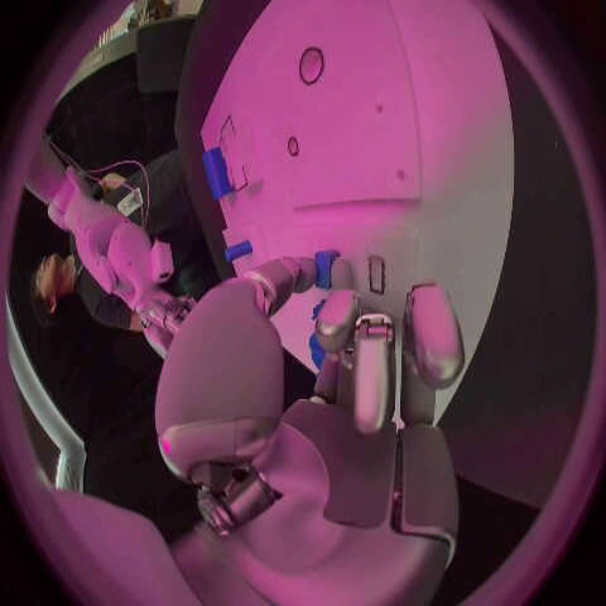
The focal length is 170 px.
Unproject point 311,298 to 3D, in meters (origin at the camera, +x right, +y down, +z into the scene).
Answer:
(0.004, -0.004, 0.195)

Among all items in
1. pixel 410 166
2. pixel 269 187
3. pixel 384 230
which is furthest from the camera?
pixel 269 187

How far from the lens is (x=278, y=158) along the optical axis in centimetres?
13.2

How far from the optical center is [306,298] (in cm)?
20.1

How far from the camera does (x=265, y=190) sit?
166 millimetres

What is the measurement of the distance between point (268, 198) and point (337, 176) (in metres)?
0.093

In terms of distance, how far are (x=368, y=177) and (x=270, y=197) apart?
0.109 metres

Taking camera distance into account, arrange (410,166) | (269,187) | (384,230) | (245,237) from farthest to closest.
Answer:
(245,237) > (269,187) > (384,230) > (410,166)

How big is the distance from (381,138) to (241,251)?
0.655 feet

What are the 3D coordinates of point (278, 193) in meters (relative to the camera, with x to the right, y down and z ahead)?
(-0.028, -0.085, 0.154)

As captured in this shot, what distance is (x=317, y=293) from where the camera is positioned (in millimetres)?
183

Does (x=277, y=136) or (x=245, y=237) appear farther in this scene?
(x=245, y=237)

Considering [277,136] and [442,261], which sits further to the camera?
[277,136]

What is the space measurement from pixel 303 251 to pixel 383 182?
0.093 metres

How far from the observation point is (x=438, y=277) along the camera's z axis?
0.289 feet

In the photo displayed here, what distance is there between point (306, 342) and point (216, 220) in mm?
263

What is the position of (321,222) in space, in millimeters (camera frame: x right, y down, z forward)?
(11, -53, 136)

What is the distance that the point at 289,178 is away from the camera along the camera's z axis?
5.28 inches

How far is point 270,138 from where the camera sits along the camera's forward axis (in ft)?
0.419

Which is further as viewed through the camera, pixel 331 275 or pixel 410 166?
pixel 331 275

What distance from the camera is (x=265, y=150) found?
0.139m

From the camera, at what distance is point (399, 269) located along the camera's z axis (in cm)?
10.5

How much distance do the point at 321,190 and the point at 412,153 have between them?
66 mm
